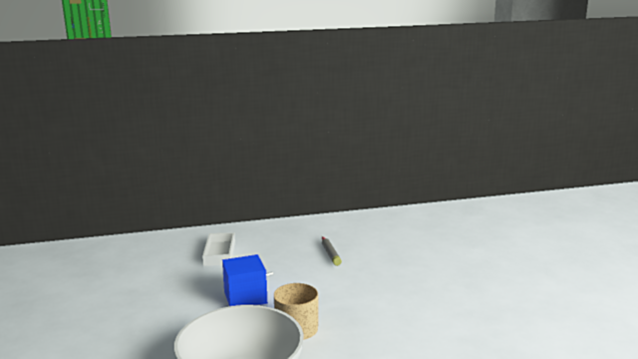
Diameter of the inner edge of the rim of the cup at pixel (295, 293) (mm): 47
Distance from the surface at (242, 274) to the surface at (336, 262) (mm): 158
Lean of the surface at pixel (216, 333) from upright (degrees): 37
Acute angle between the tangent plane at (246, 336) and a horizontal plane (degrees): 42
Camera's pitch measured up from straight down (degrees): 70
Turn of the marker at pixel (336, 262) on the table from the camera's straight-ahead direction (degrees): 14
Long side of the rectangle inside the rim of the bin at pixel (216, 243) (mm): 70
